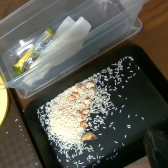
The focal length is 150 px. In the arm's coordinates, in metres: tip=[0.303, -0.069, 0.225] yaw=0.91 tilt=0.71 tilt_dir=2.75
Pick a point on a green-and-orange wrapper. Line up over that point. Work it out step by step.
Green-and-orange wrapper: at (32, 51)
Spot straight below the gripper: (92, 127)
Error right in the picture ≈ -0.133 m
Error up in the picture ≈ 0.168 m
Picture right, in the arm's axes = (cos(yaw), sin(yaw)) = (cos(0.91), sin(0.91)) = (0.614, 0.790)
Picture up, in the arm's axes = (-sin(yaw), cos(yaw)) = (-0.790, 0.614)
Move = error right × picture right + error up × picture up = -0.133 × (0.614, 0.790) + 0.168 × (-0.790, 0.614) = (-0.214, -0.002) m
Goal = tip + move = (0.303, -0.069) + (-0.214, -0.002) = (0.089, -0.071) m
Distance to move = √((-0.214)² + (-0.002)²) = 0.214 m
Already lined up (within 0.02 m)? 0.214 ≥ 0.02, so no
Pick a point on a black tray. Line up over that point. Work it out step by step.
Black tray: at (153, 103)
Spot straight below the gripper: (92, 127)
Error right in the picture ≈ 0.120 m
Error up in the picture ≈ 0.049 m
Picture right, in the arm's axes = (cos(yaw), sin(yaw)) = (cos(0.91), sin(0.91)) = (0.614, 0.790)
Picture up, in the arm's axes = (-sin(yaw), cos(yaw)) = (-0.790, 0.614)
Move = error right × picture right + error up × picture up = 0.120 × (0.614, 0.790) + 0.049 × (-0.790, 0.614) = (0.035, 0.125) m
Goal = tip + move = (0.303, -0.069) + (0.035, 0.125) = (0.338, 0.056) m
Distance to move = √(0.035² + 0.125²) = 0.130 m
Already lined up (within 0.02 m)? 0.130 ≥ 0.02, so no
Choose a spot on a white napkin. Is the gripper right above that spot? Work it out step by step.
White napkin: at (64, 34)
Spot straight below the gripper: (92, 127)
Error right in the picture ≈ -0.055 m
Error up in the picture ≈ 0.202 m
Picture right, in the arm's axes = (cos(yaw), sin(yaw)) = (cos(0.91), sin(0.91)) = (0.614, 0.790)
Picture up, in the arm's axes = (-sin(yaw), cos(yaw)) = (-0.790, 0.614)
Move = error right × picture right + error up × picture up = -0.055 × (0.614, 0.790) + 0.202 × (-0.790, 0.614) = (-0.193, 0.081) m
Goal = tip + move = (0.303, -0.069) + (-0.193, 0.081) = (0.110, 0.012) m
Distance to move = √((-0.193)² + 0.081²) = 0.209 m
Lined up (within 0.02 m)? 0.209 ≥ 0.02, so no
